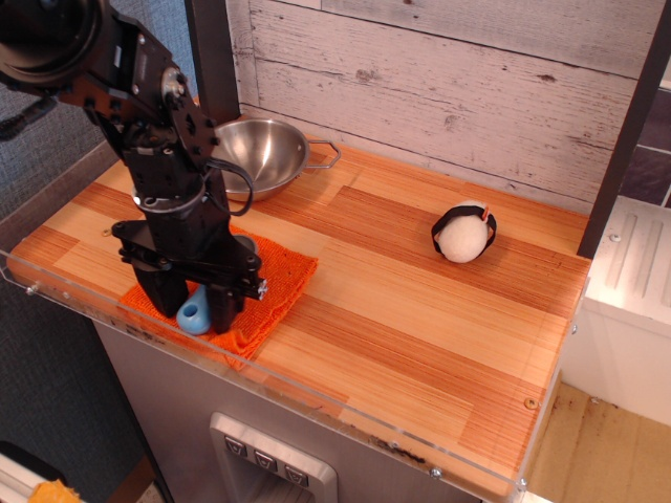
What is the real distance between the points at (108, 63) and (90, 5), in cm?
3.6
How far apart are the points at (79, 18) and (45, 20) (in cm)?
1.3
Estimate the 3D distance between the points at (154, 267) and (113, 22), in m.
0.172
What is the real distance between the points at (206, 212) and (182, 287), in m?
0.083
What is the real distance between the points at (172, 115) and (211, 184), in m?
0.072
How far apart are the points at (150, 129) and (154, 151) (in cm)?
1.8
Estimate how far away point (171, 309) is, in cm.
42.9
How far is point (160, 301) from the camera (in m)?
0.415
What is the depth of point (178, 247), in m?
0.371
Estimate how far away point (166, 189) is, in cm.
34.1
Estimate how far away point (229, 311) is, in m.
0.393
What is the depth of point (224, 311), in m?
0.393
